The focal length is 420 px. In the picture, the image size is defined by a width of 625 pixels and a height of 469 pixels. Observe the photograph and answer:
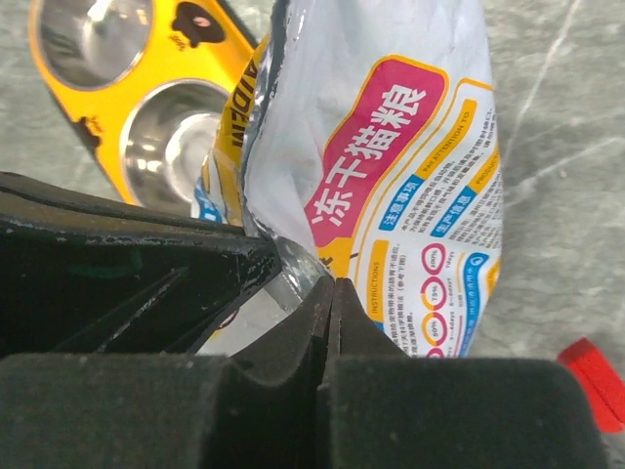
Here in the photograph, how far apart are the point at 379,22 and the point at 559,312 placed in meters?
0.317

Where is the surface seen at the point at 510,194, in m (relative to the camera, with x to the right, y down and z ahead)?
(0.172, -0.034, 0.354)

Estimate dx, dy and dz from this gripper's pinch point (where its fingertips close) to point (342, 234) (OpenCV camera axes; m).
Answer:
(0.004, -0.018, 0.024)

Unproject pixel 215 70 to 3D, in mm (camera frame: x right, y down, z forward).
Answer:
(-87, -148, 391)

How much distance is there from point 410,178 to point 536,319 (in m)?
0.255

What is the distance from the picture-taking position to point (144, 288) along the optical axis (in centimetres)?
11.9

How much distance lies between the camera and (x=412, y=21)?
0.429 feet

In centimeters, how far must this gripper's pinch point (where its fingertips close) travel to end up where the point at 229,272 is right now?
3.7

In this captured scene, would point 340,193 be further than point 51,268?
Yes

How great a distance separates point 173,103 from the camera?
418 mm

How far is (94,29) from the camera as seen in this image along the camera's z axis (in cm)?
45.8

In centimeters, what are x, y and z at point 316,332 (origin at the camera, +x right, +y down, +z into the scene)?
(0.1, 2.1, 9.3)

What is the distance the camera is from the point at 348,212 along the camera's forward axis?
169mm

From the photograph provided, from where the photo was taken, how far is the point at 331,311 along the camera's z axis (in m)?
0.108

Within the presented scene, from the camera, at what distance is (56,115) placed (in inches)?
19.97

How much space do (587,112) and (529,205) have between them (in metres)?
0.090

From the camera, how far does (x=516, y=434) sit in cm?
2.8

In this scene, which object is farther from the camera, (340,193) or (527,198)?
(527,198)

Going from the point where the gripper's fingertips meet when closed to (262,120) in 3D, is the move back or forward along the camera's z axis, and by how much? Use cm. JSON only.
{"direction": "back", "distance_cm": 2.8}

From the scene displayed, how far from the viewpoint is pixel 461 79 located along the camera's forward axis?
0.486ft

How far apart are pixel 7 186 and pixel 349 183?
102 millimetres

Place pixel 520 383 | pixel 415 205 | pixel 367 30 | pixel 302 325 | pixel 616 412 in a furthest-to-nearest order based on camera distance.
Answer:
1. pixel 616 412
2. pixel 415 205
3. pixel 367 30
4. pixel 302 325
5. pixel 520 383

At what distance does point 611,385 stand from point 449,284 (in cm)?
20.0

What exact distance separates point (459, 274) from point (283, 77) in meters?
0.152

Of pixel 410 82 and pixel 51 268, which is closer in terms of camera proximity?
pixel 51 268

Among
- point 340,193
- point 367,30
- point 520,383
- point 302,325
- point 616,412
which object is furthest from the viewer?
point 616,412

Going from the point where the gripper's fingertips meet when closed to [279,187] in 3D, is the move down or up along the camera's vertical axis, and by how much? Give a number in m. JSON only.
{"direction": "up", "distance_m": 0.033}
